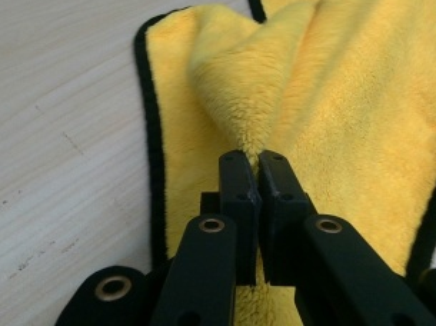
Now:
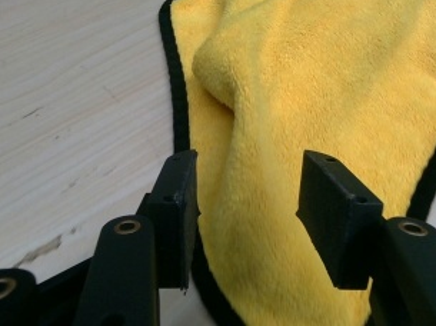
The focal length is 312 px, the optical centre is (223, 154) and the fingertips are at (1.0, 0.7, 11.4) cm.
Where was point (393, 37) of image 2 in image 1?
[386, 73]
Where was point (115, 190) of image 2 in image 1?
[77, 271]
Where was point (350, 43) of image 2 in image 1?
[349, 80]
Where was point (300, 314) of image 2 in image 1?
out of view
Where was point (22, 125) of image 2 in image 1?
out of view
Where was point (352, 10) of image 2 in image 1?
[346, 42]
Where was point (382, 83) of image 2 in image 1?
[377, 124]
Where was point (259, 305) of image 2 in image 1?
out of view
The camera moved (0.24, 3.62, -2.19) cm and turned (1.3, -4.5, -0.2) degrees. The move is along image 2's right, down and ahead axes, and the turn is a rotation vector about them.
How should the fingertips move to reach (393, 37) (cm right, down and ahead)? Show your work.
In image 1: (386, 73)
Lens distortion: small
Without the rotation = (386, 73) rotated by (-1.3, 4.5, 0.2) degrees = (418, 78)
Shift in y = 78 - 37 = 41 px
Pixels from centre = 78 - 154 = -76 px
Depth = (focal length · move down - pixels from centre · move ahead) / shift = (312 · 3.62 - (-76) · (-2.19)) / 41 = (1129.44 - 166.44) / 41 = 963 / 41 = 23.5 cm
Right of the camera ≈ 13.0 cm
Down from the camera ≈ -8.9 cm
Offset = (right, down, depth) - fingertips = (13.0, -8.9, 23.5) - (1.0, 0.7, 11.4) = (12.0, -9.6, 12.1) cm
Would closing now pinch that exact spot? no
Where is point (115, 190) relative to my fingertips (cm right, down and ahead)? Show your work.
In image 1: (77, 271)
Lens distortion: small
Without the rotation = (77, 271) rotated by (-1.3, 4.5, 0.2) degrees = (104, 275)
Shift in y = 275 - 190 = 85 px
Pixels from centre = 275 - 154 = 121 px
Depth = (focal length · move down - pixels from centre · move ahead) / shift = (312 · 3.62 - 121 · (-2.19)) / 85 = (1129.44 - (-264.99)) / 85 = 1394.43 / 85 = 16.4 cm
Right of the camera = (x - centre x) · depth / focal length = (115 - 223) · 16.4 / 312 = -5.7 cm
Down from the camera = (y - centre y) · depth / focal length = (190 - 154) · 16.4 / 312 = 1.9 cm
Offset = (right, down, depth) - fingertips = (-5.7, 1.9, 16.4) - (1.0, 0.7, 11.4) = (-6.7, 1.2, 5.0) cm
Would closing now pinch that exact spot? no
